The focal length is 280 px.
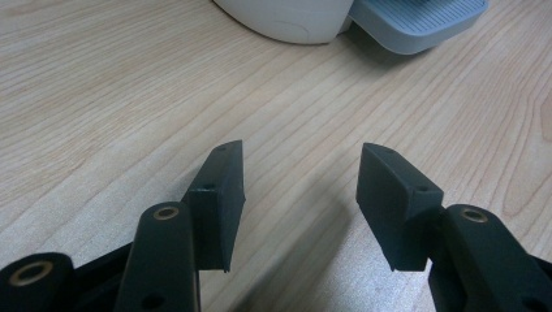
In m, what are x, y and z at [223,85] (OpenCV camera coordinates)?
(-0.025, -0.033, 0.131)

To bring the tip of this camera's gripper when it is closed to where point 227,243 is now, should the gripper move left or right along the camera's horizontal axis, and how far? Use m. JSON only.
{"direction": "left", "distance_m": 0.022}

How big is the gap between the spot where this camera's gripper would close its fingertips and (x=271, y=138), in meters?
0.021

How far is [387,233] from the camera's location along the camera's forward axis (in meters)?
0.078

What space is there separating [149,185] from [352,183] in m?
0.080

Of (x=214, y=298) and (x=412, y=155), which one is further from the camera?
(x=412, y=155)

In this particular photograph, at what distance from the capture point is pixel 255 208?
0.107 meters

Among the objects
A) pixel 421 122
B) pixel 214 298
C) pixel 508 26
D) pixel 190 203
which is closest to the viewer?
pixel 190 203

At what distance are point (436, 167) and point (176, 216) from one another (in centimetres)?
11.5

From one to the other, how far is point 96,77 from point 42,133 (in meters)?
0.032

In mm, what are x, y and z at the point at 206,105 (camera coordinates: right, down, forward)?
(-31, -22, 125)

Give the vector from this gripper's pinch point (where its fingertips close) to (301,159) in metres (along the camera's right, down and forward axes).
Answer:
(0.001, -0.006, 0.006)

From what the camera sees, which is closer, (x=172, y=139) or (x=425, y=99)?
(x=172, y=139)

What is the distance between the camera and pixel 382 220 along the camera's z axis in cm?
8.1

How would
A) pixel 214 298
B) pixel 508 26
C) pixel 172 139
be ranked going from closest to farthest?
pixel 214 298 < pixel 172 139 < pixel 508 26

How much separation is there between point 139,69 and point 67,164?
0.170 ft

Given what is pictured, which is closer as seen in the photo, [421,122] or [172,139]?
[172,139]

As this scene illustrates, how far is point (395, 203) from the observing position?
74mm

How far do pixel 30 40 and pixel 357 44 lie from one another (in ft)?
0.526

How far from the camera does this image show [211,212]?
2.66 inches

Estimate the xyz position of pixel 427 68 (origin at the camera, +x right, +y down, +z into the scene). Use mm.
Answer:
(85, -49, 157)

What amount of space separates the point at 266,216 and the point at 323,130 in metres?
0.047

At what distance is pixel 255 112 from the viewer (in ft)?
0.416

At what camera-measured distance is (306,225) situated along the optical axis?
10.6cm

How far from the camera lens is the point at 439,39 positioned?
13.4 cm

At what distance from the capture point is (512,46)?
17.8 cm

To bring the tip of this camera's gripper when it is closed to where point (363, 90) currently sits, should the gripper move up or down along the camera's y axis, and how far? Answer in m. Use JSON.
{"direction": "up", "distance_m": 0.041}
